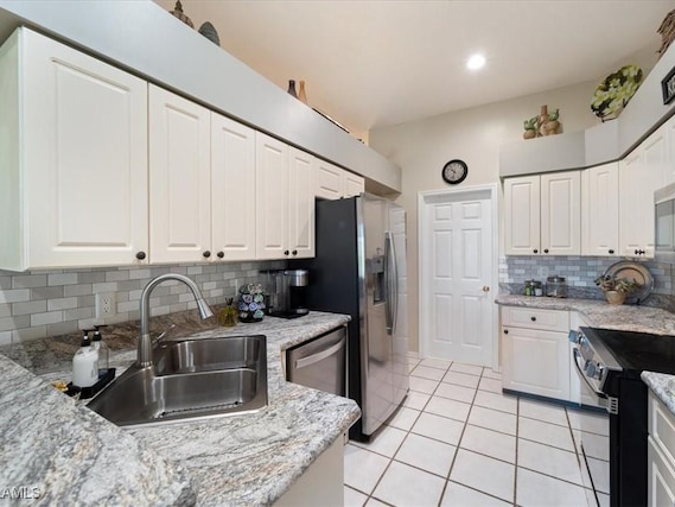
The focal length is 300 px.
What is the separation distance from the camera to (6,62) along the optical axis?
111cm

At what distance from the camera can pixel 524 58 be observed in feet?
8.36

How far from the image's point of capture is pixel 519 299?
9.28 feet

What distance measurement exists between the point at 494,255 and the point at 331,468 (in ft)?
10.3

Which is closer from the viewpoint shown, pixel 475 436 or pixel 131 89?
pixel 131 89

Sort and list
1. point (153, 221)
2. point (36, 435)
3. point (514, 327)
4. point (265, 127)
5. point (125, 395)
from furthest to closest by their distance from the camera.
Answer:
point (514, 327) > point (265, 127) > point (153, 221) > point (125, 395) > point (36, 435)

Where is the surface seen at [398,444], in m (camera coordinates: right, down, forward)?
(0.42, 1.34, 2.14)

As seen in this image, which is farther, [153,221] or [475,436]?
[475,436]

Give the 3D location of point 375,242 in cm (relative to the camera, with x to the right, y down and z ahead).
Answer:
(28, -8, 229)

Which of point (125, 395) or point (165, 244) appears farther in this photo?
point (165, 244)

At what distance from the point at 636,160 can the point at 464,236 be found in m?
1.61

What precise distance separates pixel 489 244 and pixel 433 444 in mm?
2226

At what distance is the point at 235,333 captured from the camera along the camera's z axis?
182 cm

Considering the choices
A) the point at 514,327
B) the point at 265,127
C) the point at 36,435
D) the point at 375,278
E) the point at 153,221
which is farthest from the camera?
the point at 514,327

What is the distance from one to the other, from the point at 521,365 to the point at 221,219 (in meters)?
2.82

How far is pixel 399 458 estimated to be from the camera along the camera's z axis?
1991mm

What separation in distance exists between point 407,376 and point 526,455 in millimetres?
1029

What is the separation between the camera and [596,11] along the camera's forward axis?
2045 mm

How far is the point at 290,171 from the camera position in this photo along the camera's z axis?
2.20 meters

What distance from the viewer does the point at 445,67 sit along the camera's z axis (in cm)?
265

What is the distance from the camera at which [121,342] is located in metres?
1.53

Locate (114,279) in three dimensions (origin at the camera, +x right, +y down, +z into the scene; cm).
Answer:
(-114, 13, 155)

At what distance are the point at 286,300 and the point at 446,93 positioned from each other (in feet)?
8.58
